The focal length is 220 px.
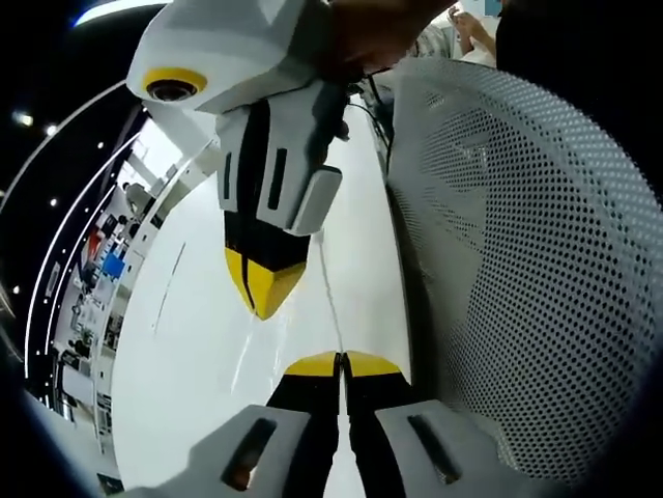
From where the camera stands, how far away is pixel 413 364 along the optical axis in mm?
162

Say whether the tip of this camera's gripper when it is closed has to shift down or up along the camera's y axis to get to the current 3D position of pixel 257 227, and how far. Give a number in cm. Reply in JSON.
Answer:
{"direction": "up", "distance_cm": 6.2}

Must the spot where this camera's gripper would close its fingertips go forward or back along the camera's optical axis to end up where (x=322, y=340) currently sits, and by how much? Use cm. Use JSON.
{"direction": "forward", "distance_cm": 8.2}

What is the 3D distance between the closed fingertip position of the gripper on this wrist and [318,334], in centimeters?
9.6

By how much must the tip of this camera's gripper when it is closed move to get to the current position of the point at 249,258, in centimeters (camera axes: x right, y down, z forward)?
(-4.6, -4.6, -1.1)

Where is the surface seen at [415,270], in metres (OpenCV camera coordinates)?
(0.080, 0.021, 0.216)

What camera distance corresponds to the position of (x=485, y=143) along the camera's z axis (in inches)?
4.04

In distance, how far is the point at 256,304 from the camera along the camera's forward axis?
12.4cm

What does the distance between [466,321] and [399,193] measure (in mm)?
171

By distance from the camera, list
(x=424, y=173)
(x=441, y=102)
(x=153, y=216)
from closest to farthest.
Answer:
(x=441, y=102) < (x=424, y=173) < (x=153, y=216)

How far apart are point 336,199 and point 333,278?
12.9 centimetres

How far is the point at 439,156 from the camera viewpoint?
155 millimetres

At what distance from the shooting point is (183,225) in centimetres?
66.9

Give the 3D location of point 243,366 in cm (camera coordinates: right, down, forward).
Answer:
(-11.7, 14.5, 22.7)

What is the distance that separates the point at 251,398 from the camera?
197 millimetres

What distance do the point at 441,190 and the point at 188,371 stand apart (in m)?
0.437

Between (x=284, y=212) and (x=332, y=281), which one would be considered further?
(x=332, y=281)

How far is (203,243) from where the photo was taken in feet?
1.550

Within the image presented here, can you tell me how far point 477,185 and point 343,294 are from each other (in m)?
0.163

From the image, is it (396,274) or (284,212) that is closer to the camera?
(284,212)

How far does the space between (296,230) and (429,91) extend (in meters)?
0.164

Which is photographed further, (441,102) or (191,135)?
(191,135)

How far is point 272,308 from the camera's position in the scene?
126 millimetres

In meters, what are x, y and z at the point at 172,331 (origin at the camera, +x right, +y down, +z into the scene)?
(-0.354, 0.174, 0.346)

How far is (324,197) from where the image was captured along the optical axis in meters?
0.092

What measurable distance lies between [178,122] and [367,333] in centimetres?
437.4

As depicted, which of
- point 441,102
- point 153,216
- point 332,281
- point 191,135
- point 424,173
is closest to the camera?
point 441,102
